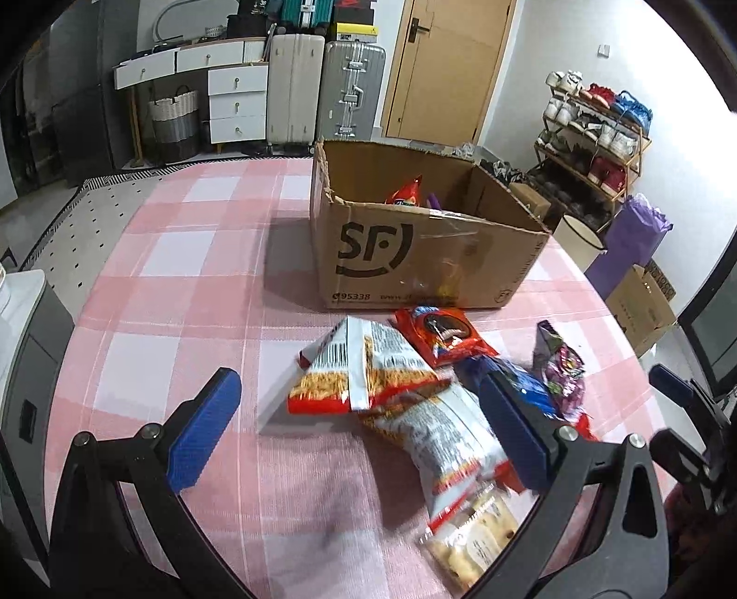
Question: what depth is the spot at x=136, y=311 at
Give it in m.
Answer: About 0.225m

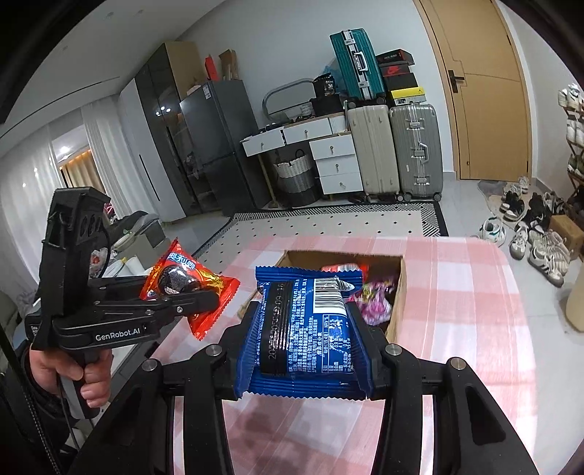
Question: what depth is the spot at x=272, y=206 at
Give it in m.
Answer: About 2.625m

